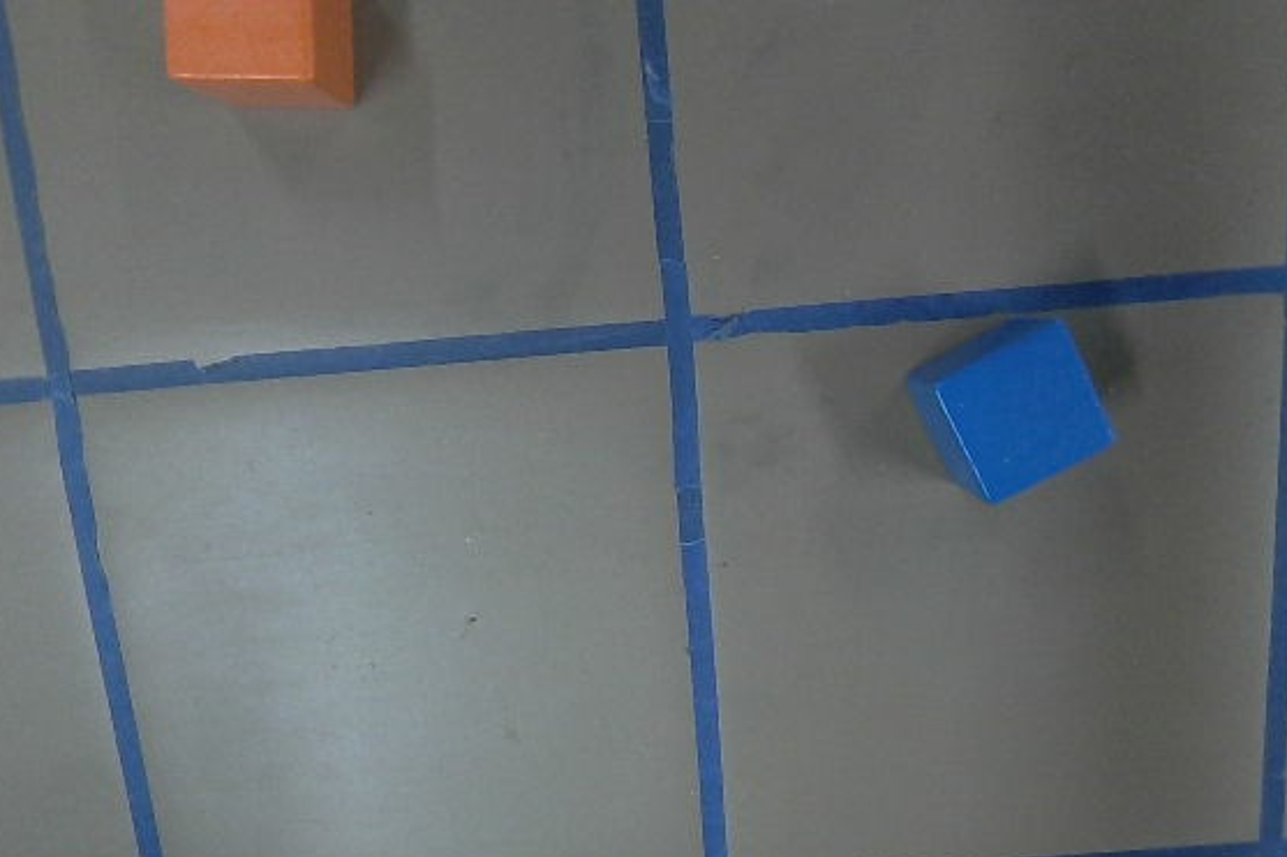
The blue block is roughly 5.9 cm across.
